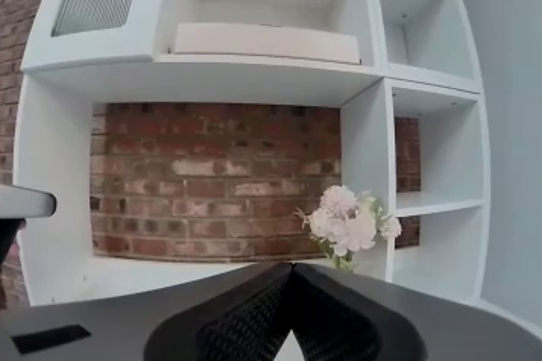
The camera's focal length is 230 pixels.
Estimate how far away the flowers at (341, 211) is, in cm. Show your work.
Real span ≈ 11.8 cm
Endpoints: (325, 191), (370, 248)
Apparent span = sqrt((370 - 325)^2 + (248 - 191)^2) = 73 px
Depth = focal length * real span / apparent span = 230 * 11.8 / 73 = 37.2 cm
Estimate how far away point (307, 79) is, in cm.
43.4
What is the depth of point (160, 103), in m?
0.613
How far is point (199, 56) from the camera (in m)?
0.343
